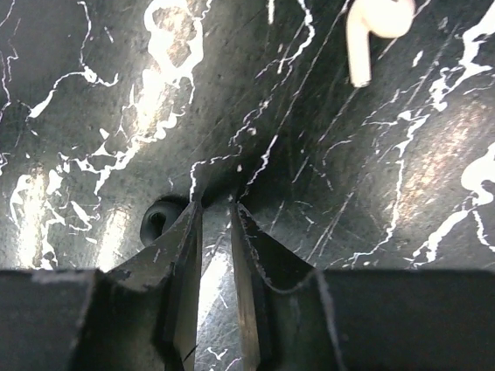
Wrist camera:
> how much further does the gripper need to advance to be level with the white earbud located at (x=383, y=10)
~1.8cm
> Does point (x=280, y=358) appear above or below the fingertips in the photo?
below
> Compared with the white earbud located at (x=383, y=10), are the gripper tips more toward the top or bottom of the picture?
bottom
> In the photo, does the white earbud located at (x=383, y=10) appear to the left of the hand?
no
